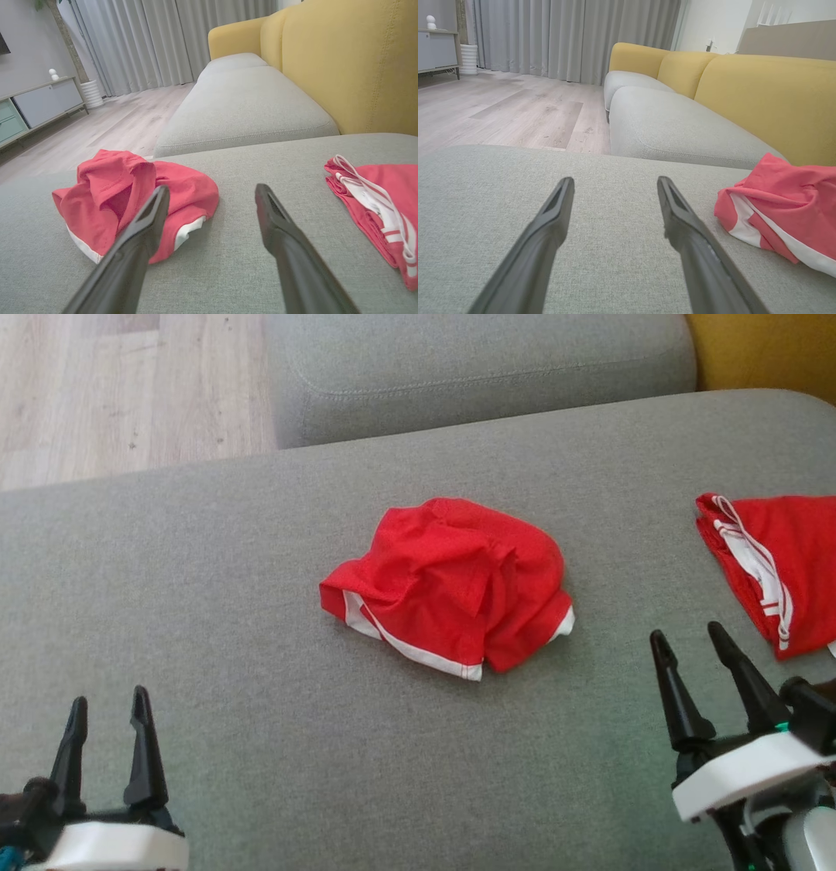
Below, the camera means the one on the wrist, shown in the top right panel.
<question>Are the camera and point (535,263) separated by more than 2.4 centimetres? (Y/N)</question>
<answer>Y</answer>
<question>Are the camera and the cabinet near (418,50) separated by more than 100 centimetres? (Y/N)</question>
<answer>Y</answer>
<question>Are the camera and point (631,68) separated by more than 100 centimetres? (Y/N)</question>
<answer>Y</answer>
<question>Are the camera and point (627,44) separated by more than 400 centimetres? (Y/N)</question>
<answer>N</answer>
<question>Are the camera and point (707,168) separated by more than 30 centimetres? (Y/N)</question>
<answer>Y</answer>
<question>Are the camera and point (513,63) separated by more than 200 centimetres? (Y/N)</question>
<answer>Y</answer>
